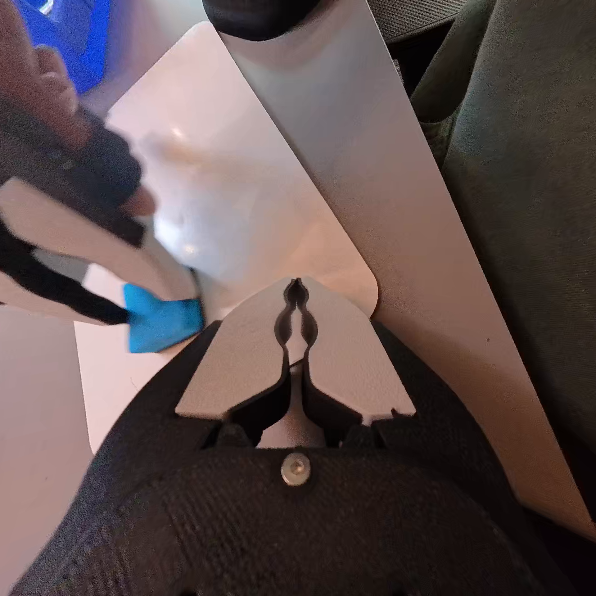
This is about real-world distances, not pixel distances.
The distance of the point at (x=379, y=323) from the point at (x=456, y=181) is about 9.8 centimetres.
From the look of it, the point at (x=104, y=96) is 27.8 centimetres from the camera.
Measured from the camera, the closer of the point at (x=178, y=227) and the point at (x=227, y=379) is the point at (x=227, y=379).
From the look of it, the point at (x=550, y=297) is 9.9 centimetres from the camera.
